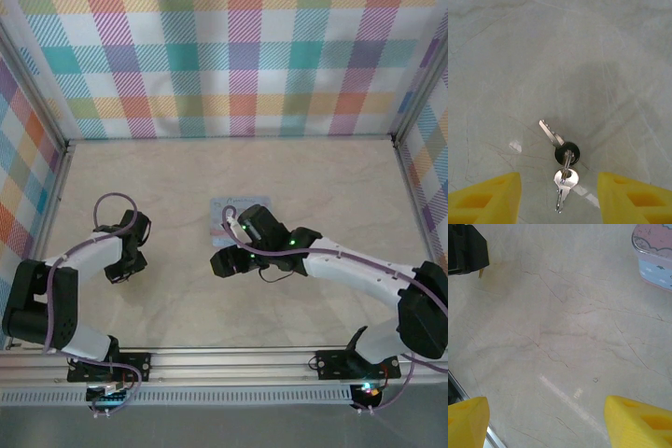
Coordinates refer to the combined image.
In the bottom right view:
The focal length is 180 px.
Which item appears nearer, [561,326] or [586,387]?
[586,387]

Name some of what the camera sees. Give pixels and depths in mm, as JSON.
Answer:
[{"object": "pale blue tin", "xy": [668, 261], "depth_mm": 131}]

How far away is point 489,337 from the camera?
0.29 m

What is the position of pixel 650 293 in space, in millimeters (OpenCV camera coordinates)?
(95, -45, 202)

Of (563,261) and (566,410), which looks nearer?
(566,410)

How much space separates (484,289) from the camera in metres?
0.31

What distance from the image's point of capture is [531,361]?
25.5 cm

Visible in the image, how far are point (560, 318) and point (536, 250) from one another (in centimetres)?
11.2

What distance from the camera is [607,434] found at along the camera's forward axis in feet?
0.67

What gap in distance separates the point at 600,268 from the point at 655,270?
0.08m

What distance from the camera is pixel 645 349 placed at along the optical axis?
19.9 centimetres

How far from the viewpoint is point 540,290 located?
0.26 m

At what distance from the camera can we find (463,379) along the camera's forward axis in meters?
0.31

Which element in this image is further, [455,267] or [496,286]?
[496,286]

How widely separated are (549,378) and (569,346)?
5.0 cm

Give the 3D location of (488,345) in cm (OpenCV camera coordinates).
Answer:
(-11.8, 1.6, 29.2)

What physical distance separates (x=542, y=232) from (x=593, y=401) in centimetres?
24.2

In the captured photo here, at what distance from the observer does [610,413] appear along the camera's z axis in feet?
0.29
